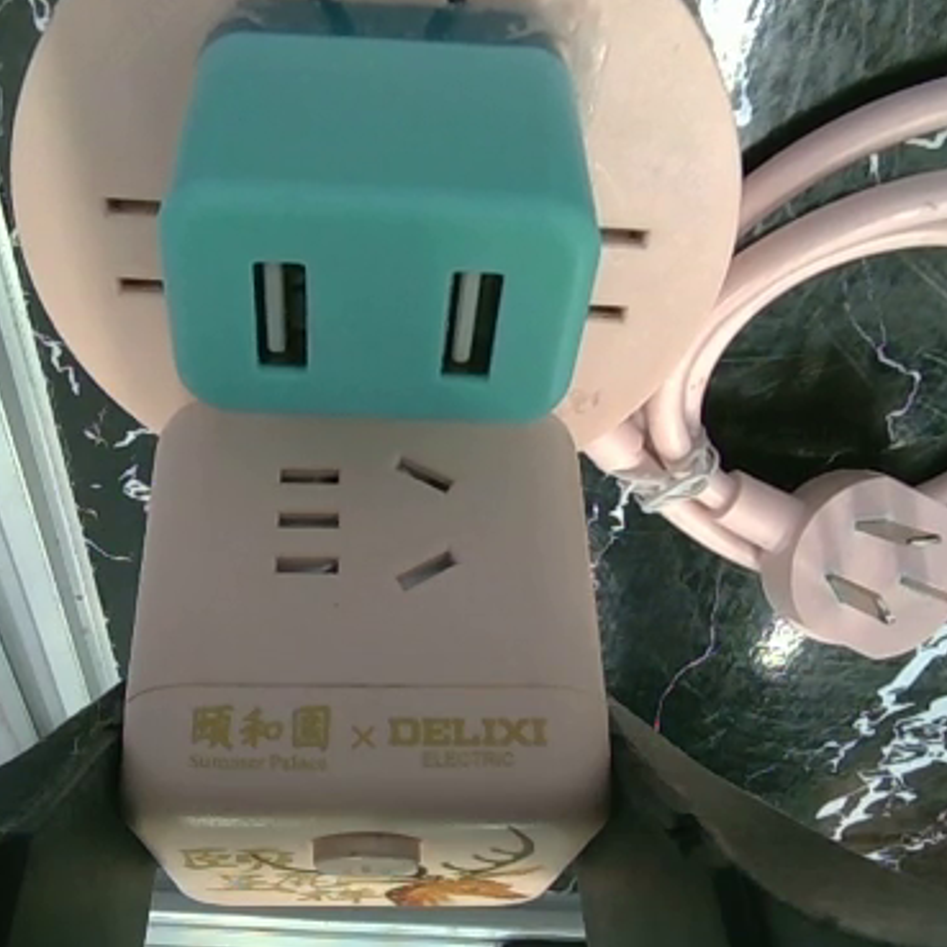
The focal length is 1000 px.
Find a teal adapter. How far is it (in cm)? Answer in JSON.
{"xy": [378, 227], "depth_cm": 8.8}
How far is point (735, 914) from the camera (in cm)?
7.2
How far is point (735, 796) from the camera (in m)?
0.098
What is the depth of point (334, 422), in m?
0.127
